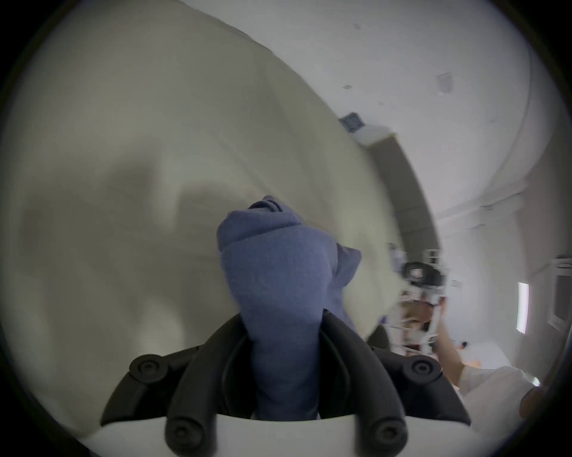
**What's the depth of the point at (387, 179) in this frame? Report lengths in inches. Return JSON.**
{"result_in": 44.6}

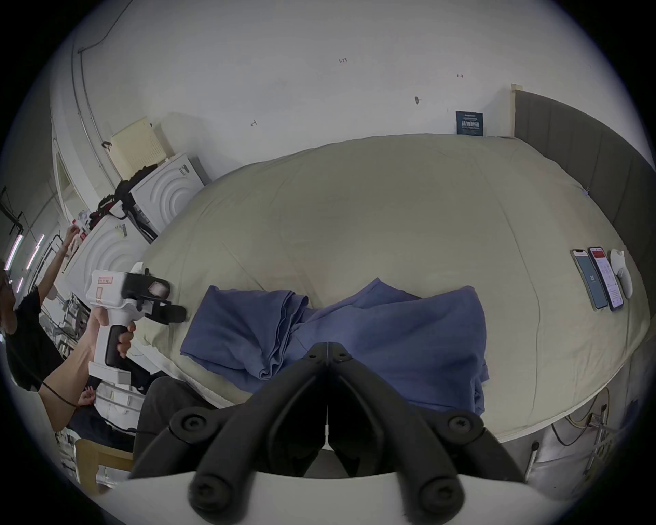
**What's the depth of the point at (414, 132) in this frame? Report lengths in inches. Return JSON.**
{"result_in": 33.6}

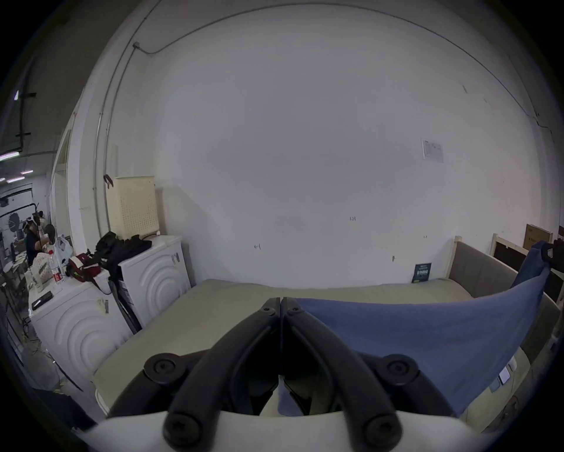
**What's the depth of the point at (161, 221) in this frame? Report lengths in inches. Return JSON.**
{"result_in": 50.8}

